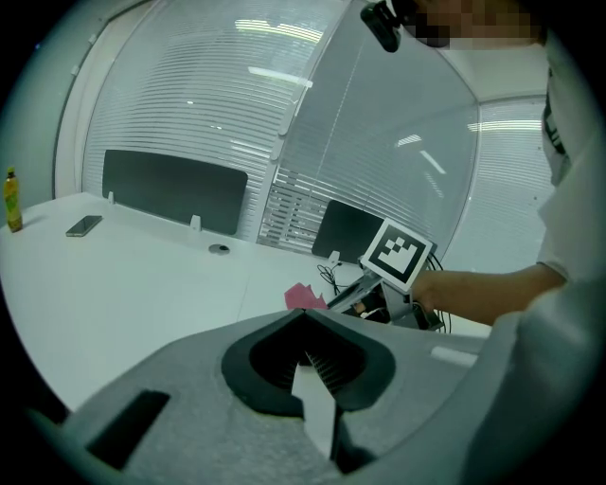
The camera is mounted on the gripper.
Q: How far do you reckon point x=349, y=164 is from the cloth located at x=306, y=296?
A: 533 millimeters
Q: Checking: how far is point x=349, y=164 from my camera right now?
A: 525 millimeters
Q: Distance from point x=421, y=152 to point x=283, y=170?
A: 709 millimeters
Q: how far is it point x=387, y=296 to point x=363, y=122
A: 658 millimeters
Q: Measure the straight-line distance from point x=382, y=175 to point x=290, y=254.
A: 530 millimeters
